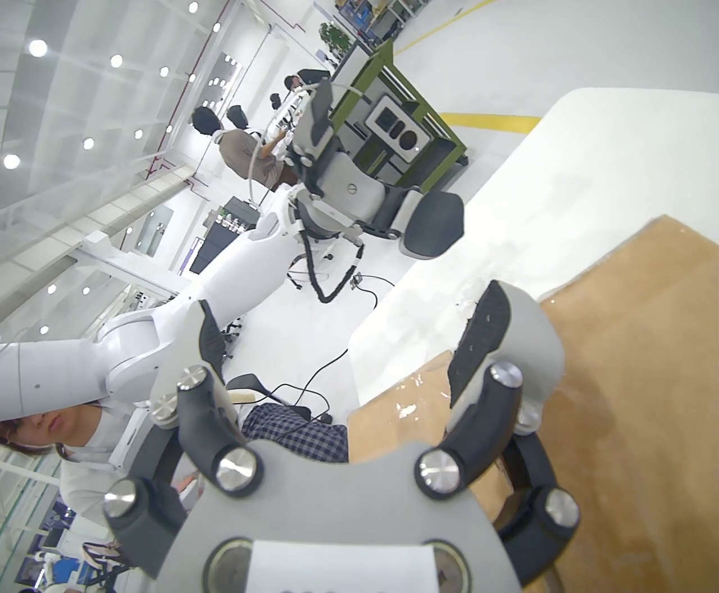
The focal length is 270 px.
Can you measure the point at (363, 59) to the point at (330, 456), in cm?
approx 167.9 cm
Need to know if the point at (556, 416) is further from the camera than the point at (281, 538).
Yes.
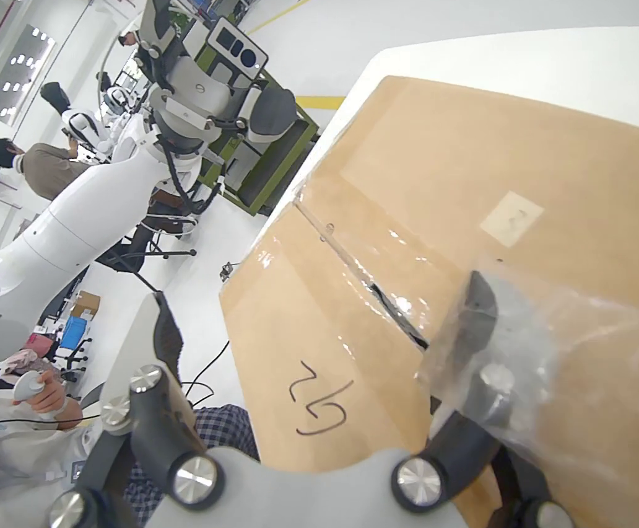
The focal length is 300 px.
Can you measure the point at (464, 201) to the point at (256, 430), in cm?
approx 18.0 cm
Need to know if the point at (599, 123) is further from the camera than the point at (28, 289).
No.
